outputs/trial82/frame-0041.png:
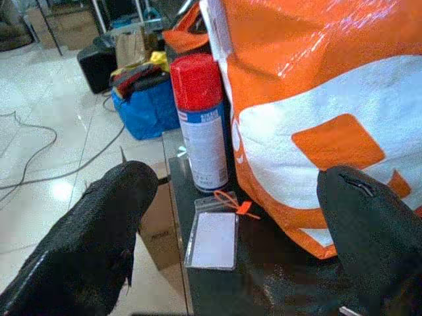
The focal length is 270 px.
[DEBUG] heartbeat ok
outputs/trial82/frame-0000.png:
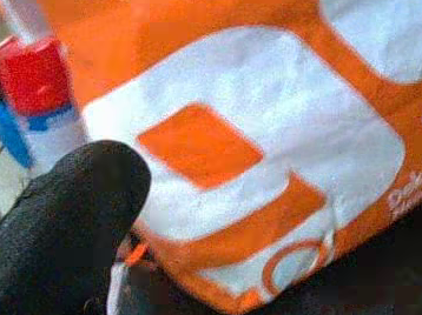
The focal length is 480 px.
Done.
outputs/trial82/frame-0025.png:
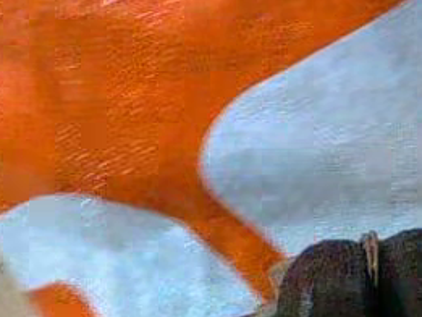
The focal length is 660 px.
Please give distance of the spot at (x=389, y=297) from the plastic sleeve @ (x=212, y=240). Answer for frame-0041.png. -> 28.7 cm
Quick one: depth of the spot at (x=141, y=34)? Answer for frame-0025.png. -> 16.2 cm
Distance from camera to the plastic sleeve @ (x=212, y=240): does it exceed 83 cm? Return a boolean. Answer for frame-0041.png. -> false
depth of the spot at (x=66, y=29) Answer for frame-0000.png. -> 27.5 cm
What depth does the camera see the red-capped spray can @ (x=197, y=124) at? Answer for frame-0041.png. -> 32.4 cm
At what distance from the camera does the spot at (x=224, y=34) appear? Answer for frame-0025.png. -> 15.1 cm
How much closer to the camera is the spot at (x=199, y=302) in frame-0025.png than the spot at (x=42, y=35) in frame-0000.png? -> 10.9 cm
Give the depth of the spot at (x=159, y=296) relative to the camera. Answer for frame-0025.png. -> 19.9 cm
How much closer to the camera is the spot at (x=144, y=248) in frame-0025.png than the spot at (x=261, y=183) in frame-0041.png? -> 8.0 cm
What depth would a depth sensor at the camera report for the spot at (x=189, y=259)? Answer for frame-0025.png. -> 18.8 cm
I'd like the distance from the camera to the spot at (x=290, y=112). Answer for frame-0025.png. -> 14.6 cm
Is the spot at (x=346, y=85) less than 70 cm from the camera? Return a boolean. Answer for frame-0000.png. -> true
